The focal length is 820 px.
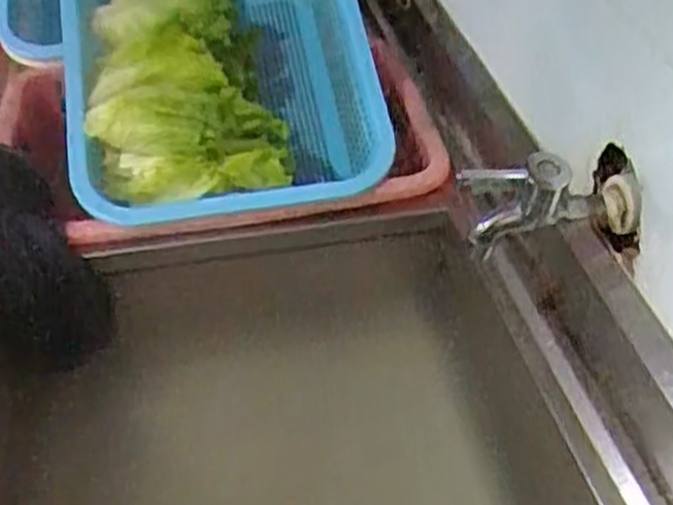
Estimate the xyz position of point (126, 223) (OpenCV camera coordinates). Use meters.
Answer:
(-0.186, -0.026, 0.733)

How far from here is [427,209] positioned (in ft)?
2.595

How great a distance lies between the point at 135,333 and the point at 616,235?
0.466 m

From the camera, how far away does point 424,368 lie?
85.5 cm

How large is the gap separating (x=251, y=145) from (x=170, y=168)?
0.264 feet

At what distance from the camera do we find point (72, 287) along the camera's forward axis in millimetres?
766

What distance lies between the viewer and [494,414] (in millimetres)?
851

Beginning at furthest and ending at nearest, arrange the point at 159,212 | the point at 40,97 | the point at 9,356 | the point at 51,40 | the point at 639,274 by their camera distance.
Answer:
the point at 40,97 → the point at 51,40 → the point at 9,356 → the point at 159,212 → the point at 639,274

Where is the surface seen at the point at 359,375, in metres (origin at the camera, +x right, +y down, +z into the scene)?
(0.024, 0.129, 0.861)

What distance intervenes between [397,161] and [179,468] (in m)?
0.396

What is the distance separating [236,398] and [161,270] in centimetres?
17.7

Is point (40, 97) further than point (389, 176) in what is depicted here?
Yes

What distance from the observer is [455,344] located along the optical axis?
0.844 m

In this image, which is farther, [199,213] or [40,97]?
[40,97]

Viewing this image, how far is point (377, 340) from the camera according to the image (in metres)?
0.847

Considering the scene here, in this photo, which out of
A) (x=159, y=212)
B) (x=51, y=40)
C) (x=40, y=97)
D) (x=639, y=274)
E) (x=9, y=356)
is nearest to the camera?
(x=639, y=274)

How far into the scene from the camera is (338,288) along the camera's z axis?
2.689 ft

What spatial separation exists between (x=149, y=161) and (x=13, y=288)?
6.85 inches

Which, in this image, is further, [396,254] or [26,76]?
[26,76]

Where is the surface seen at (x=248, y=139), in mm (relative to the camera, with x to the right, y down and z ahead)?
(-81, -104, 759)

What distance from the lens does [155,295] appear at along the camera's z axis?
78.7cm

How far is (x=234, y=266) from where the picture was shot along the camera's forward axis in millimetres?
789

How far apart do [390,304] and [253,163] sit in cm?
20.1
